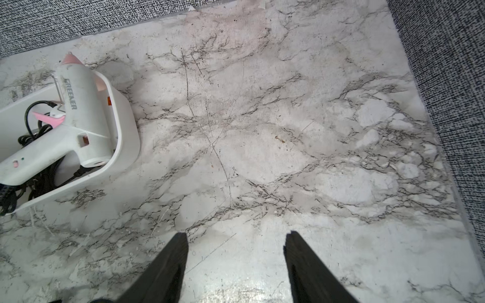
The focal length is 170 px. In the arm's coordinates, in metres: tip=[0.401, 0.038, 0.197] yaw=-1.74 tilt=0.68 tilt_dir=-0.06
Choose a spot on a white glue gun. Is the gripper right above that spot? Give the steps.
White glue gun: pixel (79, 133)
Spot straight below the gripper: (247, 206)
Error right in the picture ≈ -0.220 m
Error up in the picture ≈ 0.093 m
Picture right, in the arm's axes = (cos(yaw), sin(yaw)) = (cos(-1.74), sin(-1.74)) = (-0.168, -0.986)
Picture up, in the arm's axes = (-sin(yaw), cos(yaw)) = (0.986, -0.168)
Move = error right · picture right + error up · picture up = -0.220 · (-0.168, -0.986) + 0.093 · (0.986, -0.168) = (0.129, 0.201) m
Target = tip + move = (0.401, 0.038) + (0.129, 0.201) = (0.530, 0.239) m
Distance to move = √(0.129² + 0.201²) = 0.239 m
Lined up (within 0.02 m)? 0.239 ≥ 0.02, so no
